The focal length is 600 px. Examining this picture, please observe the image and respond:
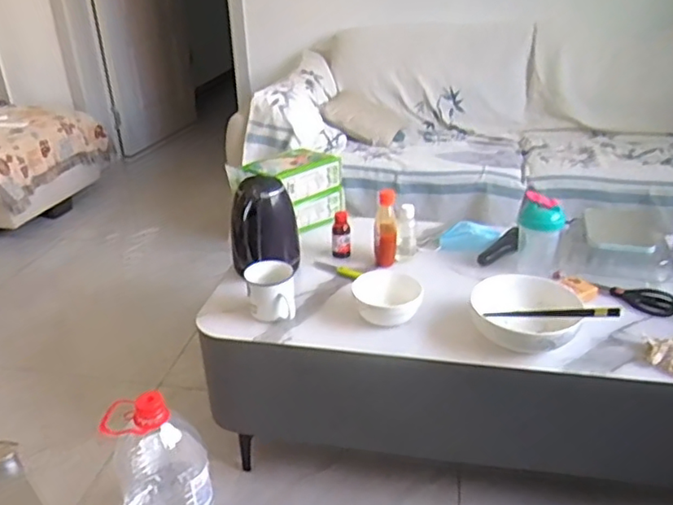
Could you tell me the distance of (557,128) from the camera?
2.425 meters

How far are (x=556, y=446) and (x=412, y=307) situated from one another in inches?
14.55

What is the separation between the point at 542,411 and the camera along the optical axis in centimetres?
108.2

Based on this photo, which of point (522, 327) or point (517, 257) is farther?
point (517, 257)

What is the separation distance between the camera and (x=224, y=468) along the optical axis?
1.321m

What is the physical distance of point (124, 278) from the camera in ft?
7.240

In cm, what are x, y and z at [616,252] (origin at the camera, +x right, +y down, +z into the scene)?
(59.4, 0.1, 127.8)

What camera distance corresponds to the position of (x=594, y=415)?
1.068 meters

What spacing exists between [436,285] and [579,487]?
0.500 meters

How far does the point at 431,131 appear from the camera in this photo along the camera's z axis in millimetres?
2389

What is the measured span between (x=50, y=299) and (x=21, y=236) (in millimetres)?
484

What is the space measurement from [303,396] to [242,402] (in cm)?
13.5

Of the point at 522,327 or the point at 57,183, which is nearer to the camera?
the point at 522,327

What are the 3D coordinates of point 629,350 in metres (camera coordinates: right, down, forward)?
(0.527, 0.176, 1.079)

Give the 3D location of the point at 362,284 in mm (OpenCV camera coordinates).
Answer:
(51, 62, 1171)

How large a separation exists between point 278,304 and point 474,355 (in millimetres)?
374

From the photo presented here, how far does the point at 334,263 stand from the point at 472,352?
412 mm

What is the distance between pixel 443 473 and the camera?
4.234 feet

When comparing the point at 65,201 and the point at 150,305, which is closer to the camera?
the point at 150,305

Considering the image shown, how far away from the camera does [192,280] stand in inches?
83.73

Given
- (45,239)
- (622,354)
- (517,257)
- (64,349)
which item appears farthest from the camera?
(45,239)

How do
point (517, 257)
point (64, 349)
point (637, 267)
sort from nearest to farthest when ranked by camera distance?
point (637, 267), point (517, 257), point (64, 349)

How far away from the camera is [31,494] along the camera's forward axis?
569mm
